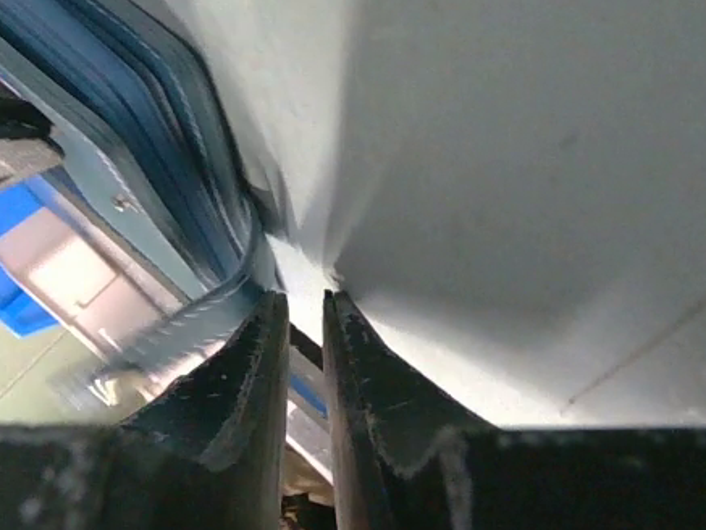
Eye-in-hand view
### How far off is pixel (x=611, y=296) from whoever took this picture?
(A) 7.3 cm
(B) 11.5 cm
A

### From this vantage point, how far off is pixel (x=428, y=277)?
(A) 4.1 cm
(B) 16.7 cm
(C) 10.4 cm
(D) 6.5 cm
C

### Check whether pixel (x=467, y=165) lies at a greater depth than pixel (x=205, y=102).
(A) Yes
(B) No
B

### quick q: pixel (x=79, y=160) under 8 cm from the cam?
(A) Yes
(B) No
B

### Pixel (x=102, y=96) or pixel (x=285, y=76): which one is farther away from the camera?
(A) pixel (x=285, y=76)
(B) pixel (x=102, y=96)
B

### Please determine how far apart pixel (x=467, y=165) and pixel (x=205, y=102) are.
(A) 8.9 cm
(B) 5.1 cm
B

